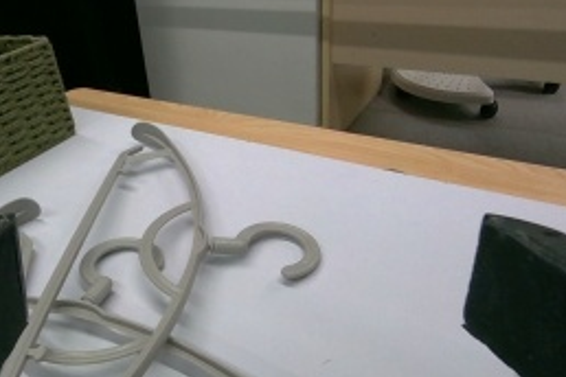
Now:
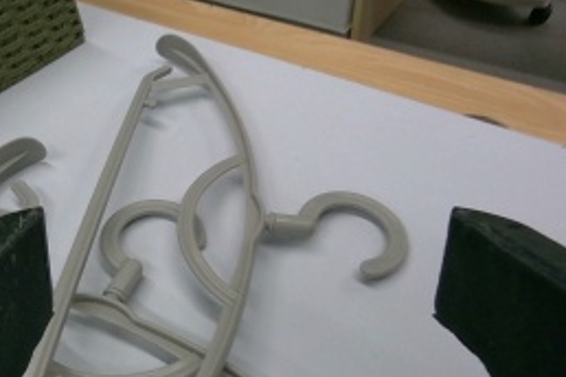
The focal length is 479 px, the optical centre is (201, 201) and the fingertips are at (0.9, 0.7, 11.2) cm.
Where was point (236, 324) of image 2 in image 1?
[178, 312]
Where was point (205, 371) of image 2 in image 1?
[151, 342]
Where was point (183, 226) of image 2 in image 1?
[144, 253]
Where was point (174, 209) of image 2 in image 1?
[138, 243]
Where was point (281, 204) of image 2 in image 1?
[222, 233]
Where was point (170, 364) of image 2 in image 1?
[126, 343]
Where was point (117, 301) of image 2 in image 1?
[90, 303]
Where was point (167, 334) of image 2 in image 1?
[126, 323]
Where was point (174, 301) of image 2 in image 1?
[136, 307]
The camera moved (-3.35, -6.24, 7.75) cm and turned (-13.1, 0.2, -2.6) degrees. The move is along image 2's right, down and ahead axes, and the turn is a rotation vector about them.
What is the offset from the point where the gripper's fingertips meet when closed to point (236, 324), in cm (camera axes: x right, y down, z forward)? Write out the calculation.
Same point in image 1: (178, 312)
Lens distortion: small
Without the rotation = (178, 312) rotated by (13.1, -0.2, 2.6) degrees = (174, 199)
Parallax in y = 199 - 324 = -125 px
Pixels from centre = 199 - 201 = -2 px
Depth = (focal length × move down - pixels from centre × move ahead) / parallax = (479 × (-6.24) - (-2) × 7.75) / (-125) = (-2988.96 - (-15.5)) / (-125) = -2973.46 / (-125) = 23.8 cm
Right of the camera = (x - centre x) × depth / focal length = (236 - 201) × 23.8 / 479 = 1.7 cm
Down from the camera = (y - centre y) × depth / focal length = (324 - 201) × 23.8 / 479 = 6.1 cm
From the fingertips = (right, down, depth) - fingertips = (1.7, 6.1, 23.8) - (0.9, 0.7, 11.2) = (0.8, 5.4, 12.6) cm
Between the fingers? no
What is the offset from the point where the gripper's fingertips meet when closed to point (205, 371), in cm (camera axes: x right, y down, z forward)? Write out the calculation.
Same point in image 1: (151, 342)
Lens distortion: small
Without the rotation = (151, 342) rotated by (13.1, -0.2, 2.6) degrees = (148, 226)
Parallax in y = 226 - 371 = -145 px
Pixels from centre = 226 - 201 = 25 px
Depth = (focal length × move down - pixels from centre × move ahead) / parallax = (479 × (-6.24) - 25 × 7.75) / (-145) = (-2988.96 - 193.75) / (-145) = -3182.71 / (-145) = 21.9 cm
Right of the camera = (x - centre x) × depth / focal length = (205 - 201) × 21.9 / 479 = 0.2 cm
Down from the camera = (y - centre y) × depth / focal length = (371 - 201) × 21.9 / 479 = 7.8 cm
From the fingertips = (right, down, depth) - fingertips = (0.2, 7.8, 21.9) - (0.9, 0.7, 11.2) = (-0.7, 7.1, 10.7) cm
Between the fingers? no
